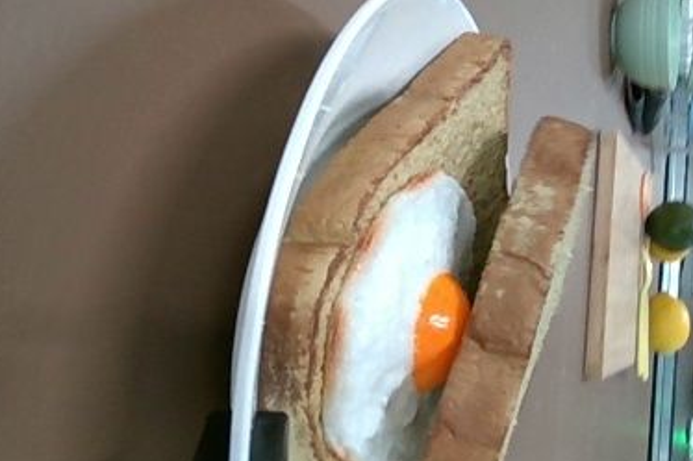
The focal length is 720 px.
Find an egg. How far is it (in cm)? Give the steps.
Pixel: (401, 313)
Opposite edges: (344, 458), (455, 179)
Size in the image = √((455 - 344)² + (458 - 179)²) = 300 px
True size ≈ 8.6 cm
Depth = focal length · true size / size in the image = 720 · 8.6 / 300 = 20.6 cm
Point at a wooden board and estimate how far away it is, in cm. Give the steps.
Pixel: (619, 265)
Opposite edges: (612, 374), (625, 141)
Size in the image = √((625 - 612)² + (374 - 141)²) = 233 px
True size ≈ 24.3 cm
Depth = focal length · true size / size in the image = 720 · 24.3 / 233 = 75.1 cm
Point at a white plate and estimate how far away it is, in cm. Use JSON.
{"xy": [414, 17], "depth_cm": 21.3}
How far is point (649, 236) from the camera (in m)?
0.936
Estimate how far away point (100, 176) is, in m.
0.159
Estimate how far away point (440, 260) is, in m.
0.206
